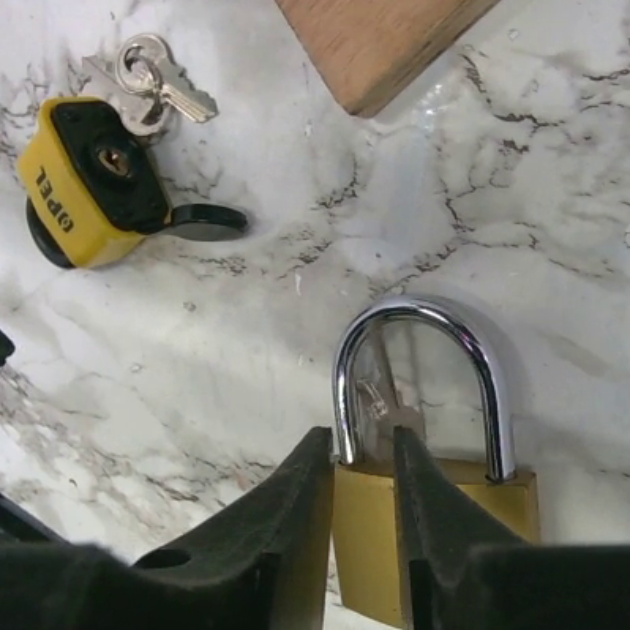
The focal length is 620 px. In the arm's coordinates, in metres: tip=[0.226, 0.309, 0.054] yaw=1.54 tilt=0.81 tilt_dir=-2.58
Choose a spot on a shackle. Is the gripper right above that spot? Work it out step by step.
Shackle: at (428, 310)
Spot straight below the gripper: (438, 401)
Error right in the image ≈ 0.000 m
Error up in the image ≈ 0.028 m
Image right, in the arm's axes = (cos(yaw), sin(yaw)) = (cos(1.54), sin(1.54)) = (0.031, 1.000)
Image up, in the arm's axes = (-sin(yaw), cos(yaw)) = (-1.000, 0.031)
Move = error right × image right + error up × image up = 0.000 × (0.031, 1.000) + 0.028 × (-1.000, 0.031) = (-0.028, 0.001) m
Goal = tip + move = (0.226, 0.309) + (-0.028, 0.001) = (0.198, 0.310) m
Distance to move = √((-0.028)² + 0.001²) = 0.028 m
Lined up (within 0.02 m)? 0.028 ≥ 0.02, so no
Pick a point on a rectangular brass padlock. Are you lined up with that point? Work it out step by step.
Rectangular brass padlock: at (362, 501)
Spot straight below the gripper: (438, 401)
Error right in the image ≈ -0.017 m
Error up in the image ≈ -0.030 m
Image right, in the arm's axes = (cos(yaw), sin(yaw)) = (cos(1.54), sin(1.54)) = (0.031, 1.000)
Image up, in the arm's axes = (-sin(yaw), cos(yaw)) = (-1.000, 0.031)
Move = error right × image right + error up × image up = -0.017 × (0.031, 1.000) + (-0.030) × (-1.000, 0.031) = (0.029, -0.018) m
Goal = tip + move = (0.226, 0.309) + (0.029, -0.018) = (0.255, 0.291) m
Distance to move = √(0.029² + (-0.018)²) = 0.034 m
Lined up (within 0.02 m)? 0.034 ≥ 0.02, so no
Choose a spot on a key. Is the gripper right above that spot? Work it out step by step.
Key: at (144, 65)
Spot straight below the gripper: (438, 401)
Error right in the image ≈ -0.103 m
Error up in the image ≈ 0.104 m
Image right, in the arm's axes = (cos(yaw), sin(yaw)) = (cos(1.54), sin(1.54)) = (0.031, 1.000)
Image up, in the arm's axes = (-sin(yaw), cos(yaw)) = (-1.000, 0.031)
Move = error right × image right + error up × image up = -0.103 × (0.031, 1.000) + 0.104 × (-1.000, 0.031) = (-0.107, -0.100) m
Goal = tip + move = (0.226, 0.309) + (-0.107, -0.100) = (0.119, 0.209) m
Distance to move = √((-0.107)² + (-0.100)²) = 0.146 m
Lined up (within 0.02 m)? 0.146 ≥ 0.02, so no
